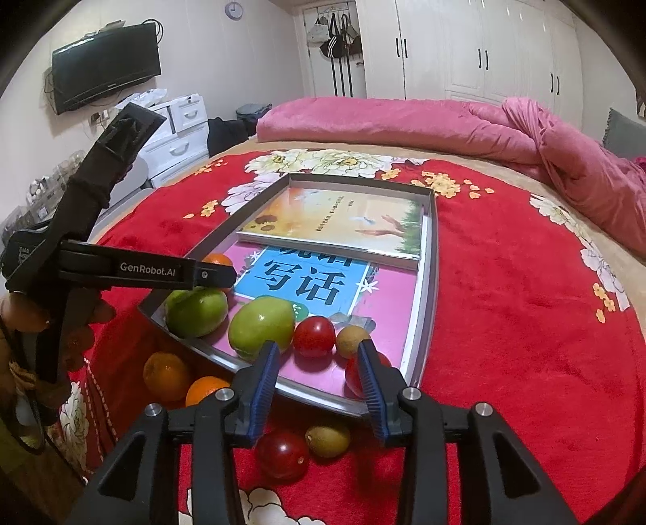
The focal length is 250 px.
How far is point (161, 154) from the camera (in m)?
1.064
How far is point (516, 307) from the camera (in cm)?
17.1
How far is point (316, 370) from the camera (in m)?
0.161
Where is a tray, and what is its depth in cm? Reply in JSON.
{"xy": [400, 321], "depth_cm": 18.6}
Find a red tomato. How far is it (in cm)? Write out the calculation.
Position in the image: (315, 338)
Endpoints: (293, 336), (335, 336)
Size in pixels = 335 - 293 = 42 px
Physical size ≈ 2.7 cm
Distance = focal length · physical size / size in pixels = 250 · 2.7 / 42 = 16.1 cm
